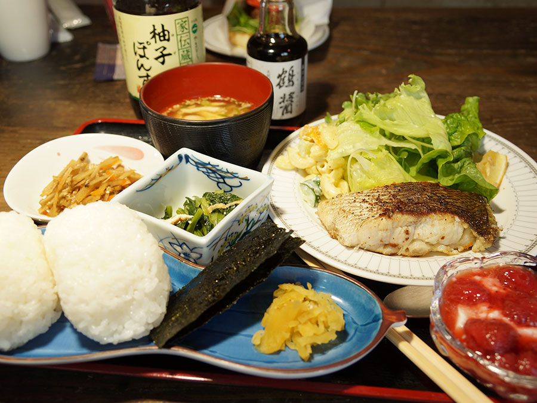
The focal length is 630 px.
1. How far off is the small white dish at (191, 185) from whoever took this picture? I need it in cm.
Approximately 47.4 centimeters.
2. Which of the black soup bowl at (215, 131) and the yellow pickled radish at (298, 321) is at the greater distance from the camera?
The black soup bowl.
3. What is the direct line distance between the grilled fish fillet at (410, 220) and the white round plate at (61, 156)? I need it in cm.
Approximately 27.9 centimeters.
4. I'm about to grab the white rice ball at (108, 271). How wide is it? I need it in cm.
Approximately 6.2 centimeters.
5. Planning a pinch grasp on the yellow pickled radish at (298, 321): how wide is it? I need it in cm.
Approximately 5.4 centimeters.
